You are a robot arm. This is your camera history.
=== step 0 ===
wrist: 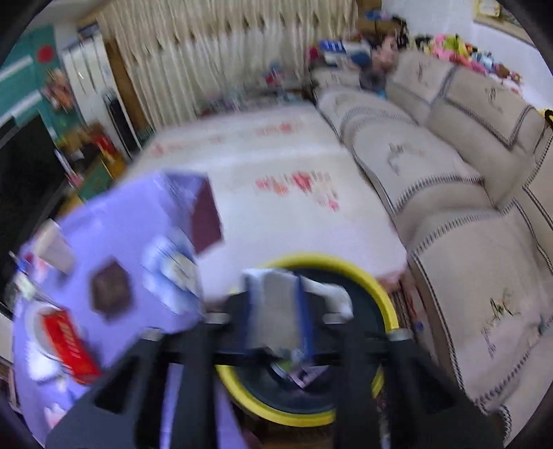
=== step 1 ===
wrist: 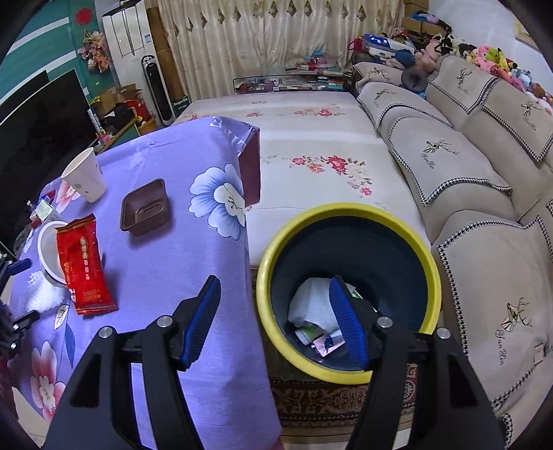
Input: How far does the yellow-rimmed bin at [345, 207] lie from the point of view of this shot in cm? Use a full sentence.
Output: Along the camera's viewing axis, the yellow-rimmed bin at [345, 207] is 28.7 centimetres out.
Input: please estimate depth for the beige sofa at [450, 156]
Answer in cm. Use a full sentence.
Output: The beige sofa at [450, 156] lies at roughly 65.6 centimetres from the camera.
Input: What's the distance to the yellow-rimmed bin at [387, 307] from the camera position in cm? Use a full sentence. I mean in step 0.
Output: Relative to the camera, the yellow-rimmed bin at [387, 307] sits at a depth of 22.9 centimetres.
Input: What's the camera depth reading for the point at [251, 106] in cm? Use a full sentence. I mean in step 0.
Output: The distance between the lens and the point at [251, 106] is 199.6 centimetres.
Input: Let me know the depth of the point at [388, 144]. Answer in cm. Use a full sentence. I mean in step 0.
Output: The distance between the camera and the point at [388, 144] comes out to 84.4 centimetres.
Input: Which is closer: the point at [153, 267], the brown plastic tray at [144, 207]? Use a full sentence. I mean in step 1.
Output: Weighing the point at [153, 267] against the brown plastic tray at [144, 207] for camera distance, the nearer is the point at [153, 267].
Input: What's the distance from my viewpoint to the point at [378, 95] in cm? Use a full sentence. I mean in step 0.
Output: The point at [378, 95] lies at roughly 137.2 centimetres from the camera.
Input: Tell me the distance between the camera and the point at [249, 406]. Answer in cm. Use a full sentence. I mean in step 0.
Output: The point at [249, 406] lies at roughly 17.3 centimetres from the camera.
